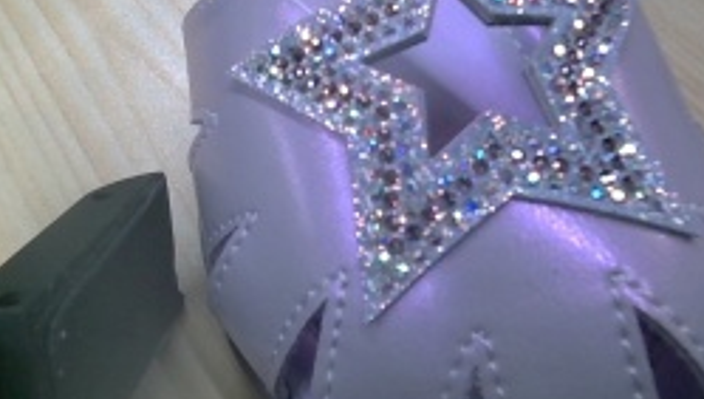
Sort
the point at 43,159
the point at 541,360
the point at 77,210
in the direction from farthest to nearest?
the point at 43,159, the point at 77,210, the point at 541,360

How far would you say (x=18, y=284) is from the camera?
0.207 ft

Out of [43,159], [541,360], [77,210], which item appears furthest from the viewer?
[43,159]

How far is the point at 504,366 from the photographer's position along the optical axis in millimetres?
55

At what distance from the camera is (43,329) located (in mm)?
59

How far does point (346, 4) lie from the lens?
64mm

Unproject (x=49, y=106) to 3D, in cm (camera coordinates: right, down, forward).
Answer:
(-5.9, -1.8, 12.1)

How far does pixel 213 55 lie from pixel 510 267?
3.9cm

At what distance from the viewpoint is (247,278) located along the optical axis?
2.46 inches

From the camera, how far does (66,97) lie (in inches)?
4.79

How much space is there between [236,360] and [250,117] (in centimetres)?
4.9

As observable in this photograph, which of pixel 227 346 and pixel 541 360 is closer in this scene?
pixel 541 360

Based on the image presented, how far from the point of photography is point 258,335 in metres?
0.062

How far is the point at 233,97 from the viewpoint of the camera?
0.065 metres

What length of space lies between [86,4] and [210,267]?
92 mm

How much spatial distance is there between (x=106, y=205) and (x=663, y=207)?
0.066 m

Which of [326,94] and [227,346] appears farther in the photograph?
[227,346]

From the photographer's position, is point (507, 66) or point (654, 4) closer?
point (507, 66)

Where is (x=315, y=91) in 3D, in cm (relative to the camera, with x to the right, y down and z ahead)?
(-0.4, -1.1, 6.2)

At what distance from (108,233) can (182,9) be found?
72 mm

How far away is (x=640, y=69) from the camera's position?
0.062 meters

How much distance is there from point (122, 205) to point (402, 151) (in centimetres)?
4.1

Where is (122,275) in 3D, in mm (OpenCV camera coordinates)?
(-27, 9, 75)
